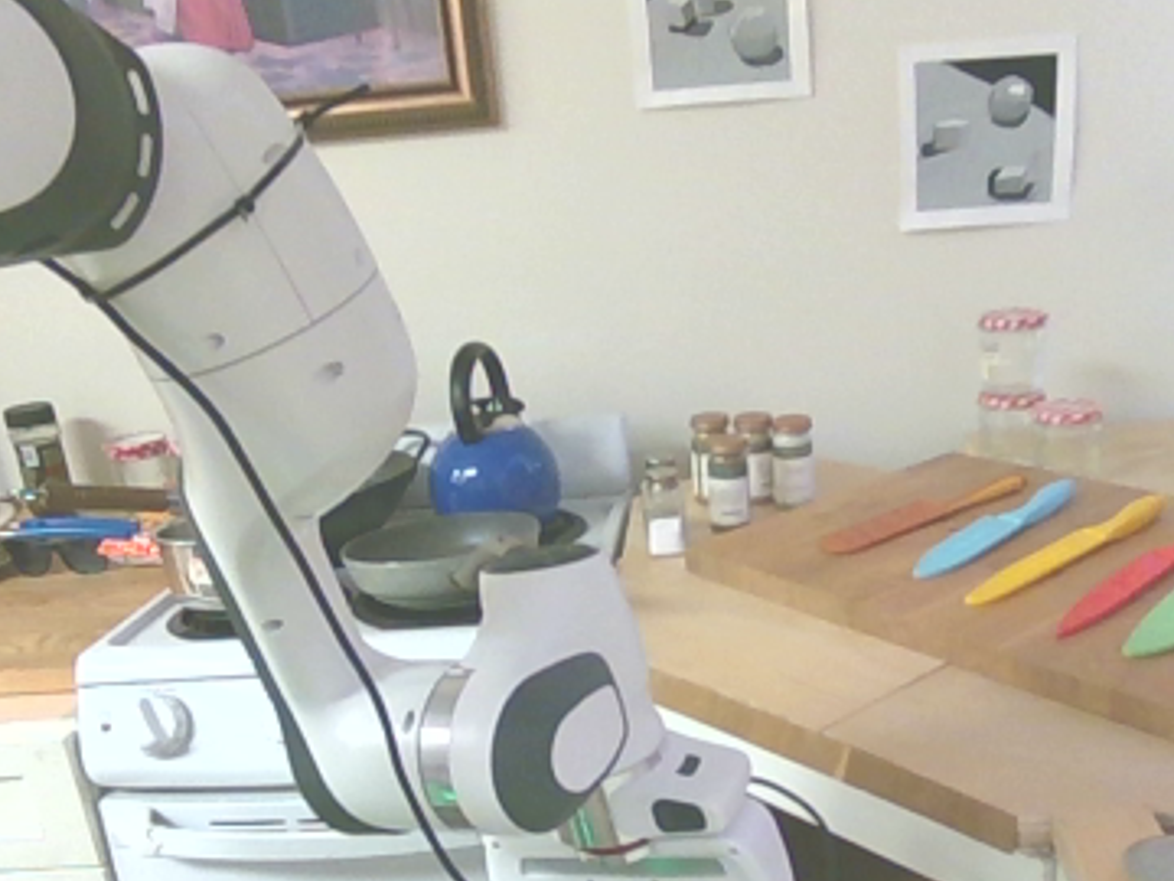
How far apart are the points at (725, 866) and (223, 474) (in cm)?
38.2
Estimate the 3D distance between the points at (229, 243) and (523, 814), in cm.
30.8
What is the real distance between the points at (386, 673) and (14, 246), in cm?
33.3
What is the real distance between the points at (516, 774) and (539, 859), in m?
0.193
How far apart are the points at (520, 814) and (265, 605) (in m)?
0.168
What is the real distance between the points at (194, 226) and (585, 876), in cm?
46.8
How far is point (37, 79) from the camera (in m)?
0.398
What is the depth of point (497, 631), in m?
0.692
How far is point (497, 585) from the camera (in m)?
0.713
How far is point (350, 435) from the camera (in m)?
0.549
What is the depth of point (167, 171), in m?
0.483
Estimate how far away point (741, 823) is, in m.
0.762
